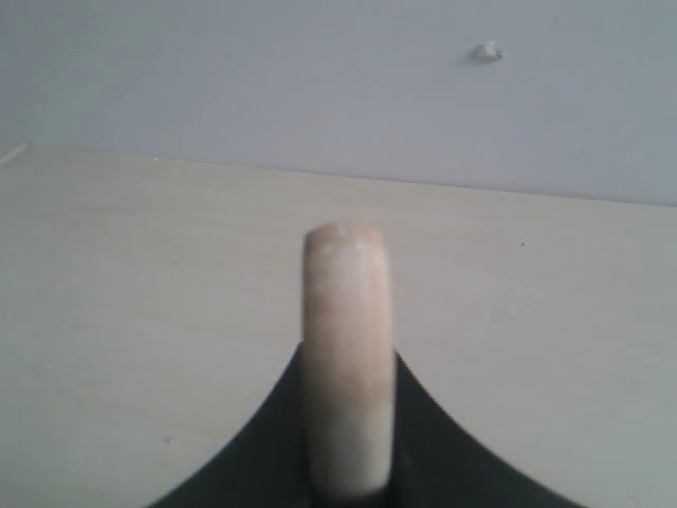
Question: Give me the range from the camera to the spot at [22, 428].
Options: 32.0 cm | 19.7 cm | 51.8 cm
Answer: 32.0 cm

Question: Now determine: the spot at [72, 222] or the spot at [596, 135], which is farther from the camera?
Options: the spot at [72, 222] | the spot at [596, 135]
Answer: the spot at [72, 222]

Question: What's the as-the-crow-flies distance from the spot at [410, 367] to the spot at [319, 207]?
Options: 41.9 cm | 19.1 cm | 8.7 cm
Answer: 19.1 cm

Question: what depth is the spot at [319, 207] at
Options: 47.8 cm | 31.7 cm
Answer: 47.8 cm

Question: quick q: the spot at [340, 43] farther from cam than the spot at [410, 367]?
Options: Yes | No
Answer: Yes

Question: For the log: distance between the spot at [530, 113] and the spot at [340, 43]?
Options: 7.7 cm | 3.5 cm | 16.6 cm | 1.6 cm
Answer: 16.6 cm

